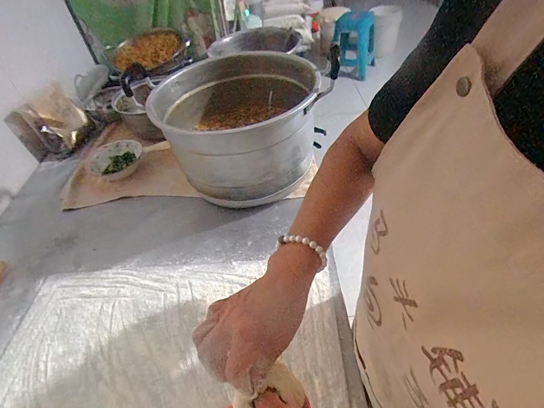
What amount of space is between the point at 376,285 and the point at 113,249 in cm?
58.1

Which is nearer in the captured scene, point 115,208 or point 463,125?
point 463,125

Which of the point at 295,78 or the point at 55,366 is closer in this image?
the point at 55,366

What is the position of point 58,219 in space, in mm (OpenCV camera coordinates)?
(-506, 36, 742)

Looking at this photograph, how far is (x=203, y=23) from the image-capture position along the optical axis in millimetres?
1154

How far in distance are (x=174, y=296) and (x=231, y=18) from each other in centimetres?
118.1

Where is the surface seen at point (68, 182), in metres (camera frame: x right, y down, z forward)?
(-0.515, -0.054, 0.794)

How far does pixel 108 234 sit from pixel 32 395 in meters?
0.320

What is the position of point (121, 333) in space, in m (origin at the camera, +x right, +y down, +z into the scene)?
(-0.253, 0.216, 0.525)

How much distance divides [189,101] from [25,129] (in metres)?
0.452

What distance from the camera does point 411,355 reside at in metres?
0.242

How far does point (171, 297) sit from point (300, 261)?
33.8cm

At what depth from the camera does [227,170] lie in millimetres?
602

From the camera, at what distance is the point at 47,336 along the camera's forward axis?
536 mm

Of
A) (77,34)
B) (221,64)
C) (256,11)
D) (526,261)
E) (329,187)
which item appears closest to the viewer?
(526,261)

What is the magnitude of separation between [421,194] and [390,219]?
3.5 centimetres

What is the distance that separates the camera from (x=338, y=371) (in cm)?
45.2

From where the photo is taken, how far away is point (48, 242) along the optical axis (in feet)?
2.268

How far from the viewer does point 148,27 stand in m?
1.177

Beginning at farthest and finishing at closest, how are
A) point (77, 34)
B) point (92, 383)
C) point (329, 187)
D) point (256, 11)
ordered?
point (256, 11)
point (77, 34)
point (92, 383)
point (329, 187)

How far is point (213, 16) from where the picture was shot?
3.757 ft

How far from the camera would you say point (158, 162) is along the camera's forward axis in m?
0.805

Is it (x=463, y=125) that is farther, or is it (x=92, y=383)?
(x=92, y=383)
